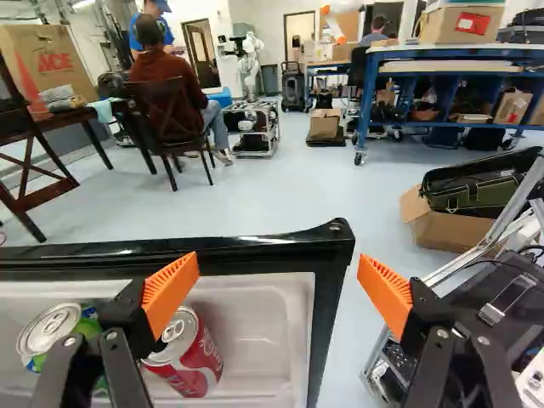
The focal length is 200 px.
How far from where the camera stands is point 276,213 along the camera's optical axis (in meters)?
1.561

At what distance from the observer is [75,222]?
1618 mm

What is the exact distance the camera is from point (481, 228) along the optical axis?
3.305 ft

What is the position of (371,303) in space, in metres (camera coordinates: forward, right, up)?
(0.938, 0.423, -0.426)

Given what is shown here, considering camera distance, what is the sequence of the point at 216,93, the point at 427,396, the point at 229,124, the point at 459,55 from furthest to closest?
the point at 216,93 → the point at 229,124 → the point at 459,55 → the point at 427,396

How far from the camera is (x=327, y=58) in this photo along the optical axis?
3.977m

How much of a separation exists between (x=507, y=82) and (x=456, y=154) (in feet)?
2.464

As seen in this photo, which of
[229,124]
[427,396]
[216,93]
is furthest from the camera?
[216,93]

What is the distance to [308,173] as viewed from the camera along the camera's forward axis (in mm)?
2091

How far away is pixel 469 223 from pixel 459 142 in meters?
2.030

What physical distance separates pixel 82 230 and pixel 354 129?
314.0 centimetres

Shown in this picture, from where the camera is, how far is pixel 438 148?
2.421m

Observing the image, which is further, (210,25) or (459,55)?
(210,25)

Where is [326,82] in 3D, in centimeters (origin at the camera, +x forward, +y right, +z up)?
(440.4, 100.7, 281.1)

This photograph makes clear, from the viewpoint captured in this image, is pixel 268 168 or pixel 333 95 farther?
pixel 333 95

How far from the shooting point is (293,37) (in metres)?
6.272

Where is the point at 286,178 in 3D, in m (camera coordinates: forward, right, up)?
(2.027, 0.063, 0.329)

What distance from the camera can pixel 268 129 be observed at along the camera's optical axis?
229.6 centimetres

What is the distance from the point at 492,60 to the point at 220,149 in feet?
8.070

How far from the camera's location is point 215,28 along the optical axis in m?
5.840

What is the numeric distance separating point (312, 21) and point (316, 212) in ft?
23.821

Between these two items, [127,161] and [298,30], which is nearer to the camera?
[127,161]

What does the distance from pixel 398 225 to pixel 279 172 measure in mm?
1218
